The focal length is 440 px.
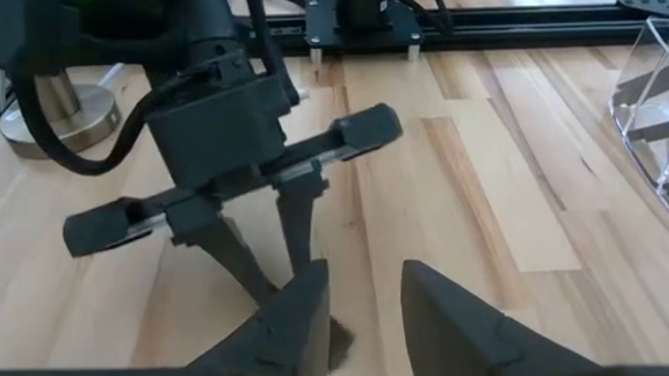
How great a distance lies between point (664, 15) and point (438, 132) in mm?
348

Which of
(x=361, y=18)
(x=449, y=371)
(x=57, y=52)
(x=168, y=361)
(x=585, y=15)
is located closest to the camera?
(x=449, y=371)

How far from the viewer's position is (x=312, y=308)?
75mm

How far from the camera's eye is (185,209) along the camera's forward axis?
0.208 meters

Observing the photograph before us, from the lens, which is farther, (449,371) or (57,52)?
(57,52)

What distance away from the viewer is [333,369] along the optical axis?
0.755 feet

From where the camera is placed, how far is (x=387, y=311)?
0.842ft

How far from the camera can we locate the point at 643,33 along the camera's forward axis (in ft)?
1.203

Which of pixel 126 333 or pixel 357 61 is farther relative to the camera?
pixel 357 61

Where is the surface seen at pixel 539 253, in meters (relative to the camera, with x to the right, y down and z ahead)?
(0.134, 0.043, 0.288)

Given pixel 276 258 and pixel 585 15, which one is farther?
pixel 585 15

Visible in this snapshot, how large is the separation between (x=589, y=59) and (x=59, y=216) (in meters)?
0.531

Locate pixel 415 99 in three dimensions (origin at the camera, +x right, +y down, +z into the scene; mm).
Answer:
(78, -84, 428)

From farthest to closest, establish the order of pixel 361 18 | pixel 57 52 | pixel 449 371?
pixel 361 18, pixel 57 52, pixel 449 371

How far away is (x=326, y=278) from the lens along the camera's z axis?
0.095 m

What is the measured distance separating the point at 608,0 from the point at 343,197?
49.9 cm

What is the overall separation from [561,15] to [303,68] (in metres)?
0.319

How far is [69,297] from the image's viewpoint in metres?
0.264

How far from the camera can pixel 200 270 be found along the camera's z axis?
0.916 ft

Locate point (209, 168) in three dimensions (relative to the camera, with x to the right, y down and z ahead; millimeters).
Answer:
(-56, -8, 196)

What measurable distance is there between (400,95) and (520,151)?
0.410ft

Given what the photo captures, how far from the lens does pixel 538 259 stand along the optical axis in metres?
0.283

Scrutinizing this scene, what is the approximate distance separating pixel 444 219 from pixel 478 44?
0.278m
